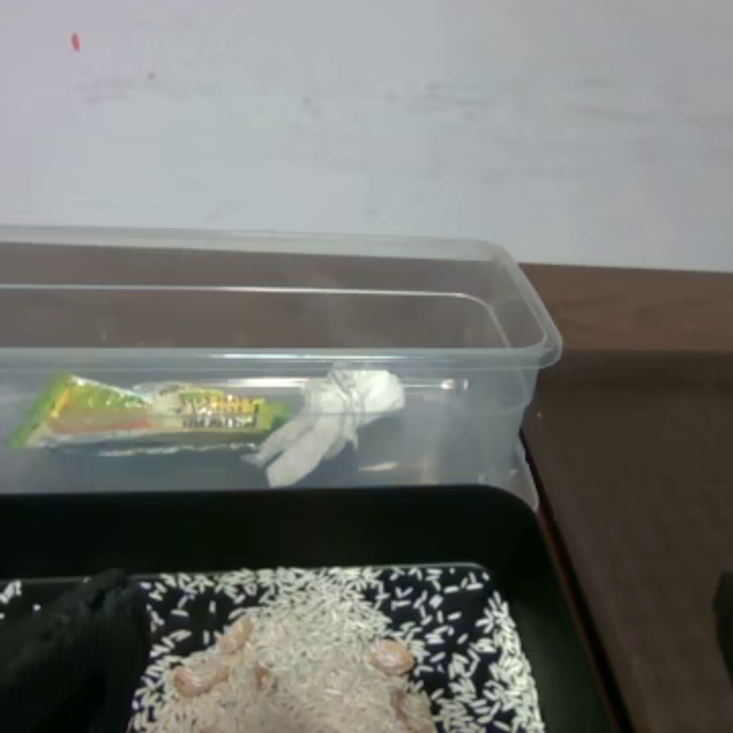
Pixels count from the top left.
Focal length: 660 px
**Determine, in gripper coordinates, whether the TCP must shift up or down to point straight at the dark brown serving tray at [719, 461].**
Down

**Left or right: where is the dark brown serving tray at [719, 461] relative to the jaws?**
Right

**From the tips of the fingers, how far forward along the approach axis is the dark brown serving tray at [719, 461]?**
9.9 in

